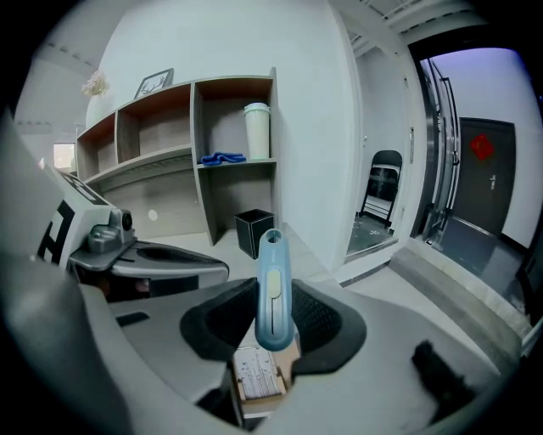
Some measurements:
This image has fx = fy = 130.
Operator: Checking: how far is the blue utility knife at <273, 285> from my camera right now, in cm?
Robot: 10.1 centimetres
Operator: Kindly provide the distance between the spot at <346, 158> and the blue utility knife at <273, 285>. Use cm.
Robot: 68.9 centimetres
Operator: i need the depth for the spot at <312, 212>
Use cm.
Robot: 62.9 centimetres
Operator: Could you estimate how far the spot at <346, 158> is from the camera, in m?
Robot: 0.564 metres
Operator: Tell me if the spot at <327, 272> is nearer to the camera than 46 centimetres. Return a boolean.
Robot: true
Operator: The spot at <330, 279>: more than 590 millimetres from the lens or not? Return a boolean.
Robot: false
